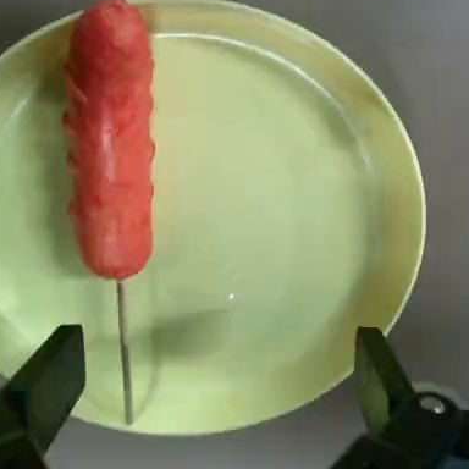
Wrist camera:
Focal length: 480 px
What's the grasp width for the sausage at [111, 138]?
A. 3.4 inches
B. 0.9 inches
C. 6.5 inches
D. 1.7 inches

B.

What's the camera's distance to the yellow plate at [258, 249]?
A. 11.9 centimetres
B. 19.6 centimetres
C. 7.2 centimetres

B.

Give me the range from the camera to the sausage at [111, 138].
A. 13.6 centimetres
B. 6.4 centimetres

A.

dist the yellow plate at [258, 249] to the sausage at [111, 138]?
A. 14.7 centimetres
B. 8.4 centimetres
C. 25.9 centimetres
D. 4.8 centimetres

B.

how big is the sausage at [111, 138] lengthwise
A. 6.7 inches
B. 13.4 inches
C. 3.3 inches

C.

